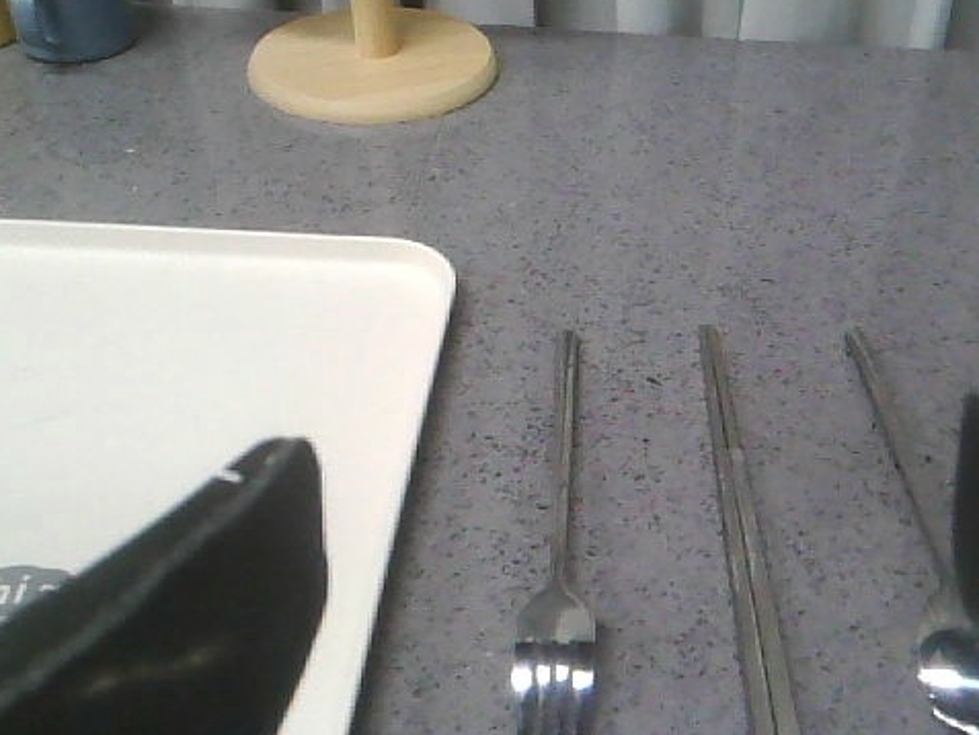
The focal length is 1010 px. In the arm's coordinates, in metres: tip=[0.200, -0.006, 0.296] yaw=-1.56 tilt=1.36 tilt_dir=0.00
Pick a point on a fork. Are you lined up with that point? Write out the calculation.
Fork: pixel (555, 625)
Spot straight below the gripper: below the image
Offset right in the image ≈ -0.025 m
Offset up in the image ≈ 0.113 m
Image right, in the arm's axes = (cos(yaw), sin(yaw)) = (cos(-1.56), sin(-1.56)) = (0.011, -1.000)
Image up, in the arm's axes = (-sin(yaw), cos(yaw)) = (1.000, 0.011)
Move = offset right × image right + offset up × image up = -0.025 × (0.011, -1.000) + 0.113 × (1.000, 0.011) = (0.113, 0.026) m
Target = tip + move = (0.200, -0.006) + (0.113, 0.026) = (0.313, 0.020) m
Length of the move = √(0.113² + 0.026²) = 0.116 m
Lined up (within 0.02 m)? 0.116 ≥ 0.02, so no
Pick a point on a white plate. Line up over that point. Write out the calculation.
White plate: pixel (144, 352)
Spot straight below the gripper: below the image
Offset right in the image ≈ -0.195 m
Offset up in the image ≈ 0.236 m
Image right, in the arm's axes = (cos(yaw), sin(yaw)) = (cos(-1.56), sin(-1.56)) = (0.011, -1.000)
Image up, in the arm's axes = (-sin(yaw), cos(yaw)) = (1.000, 0.011)
Move = offset right × image right + offset up × image up = -0.195 × (0.011, -1.000) + 0.236 × (1.000, 0.011) = (0.234, 0.198) m
Target = tip + move = (0.200, -0.006) + (0.234, 0.198) = (0.434, 0.192) m
Length of the move = √(0.234² + 0.198²) = 0.307 m
Already lined up (within 0.02 m)? 0.307 ≥ 0.02, so no
